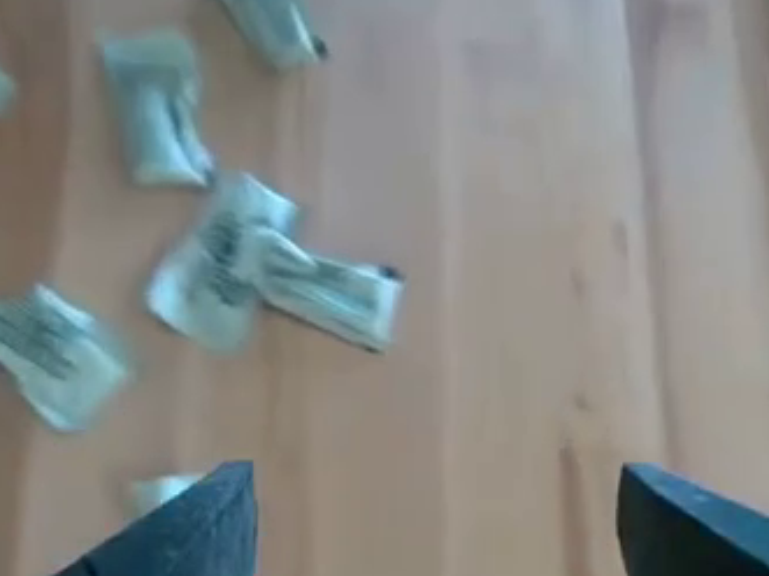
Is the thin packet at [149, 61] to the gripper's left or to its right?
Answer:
left
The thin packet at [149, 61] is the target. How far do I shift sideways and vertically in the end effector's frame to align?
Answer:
left: 9.3 cm and up: 6.2 cm
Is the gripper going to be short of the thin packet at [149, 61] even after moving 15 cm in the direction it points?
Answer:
yes
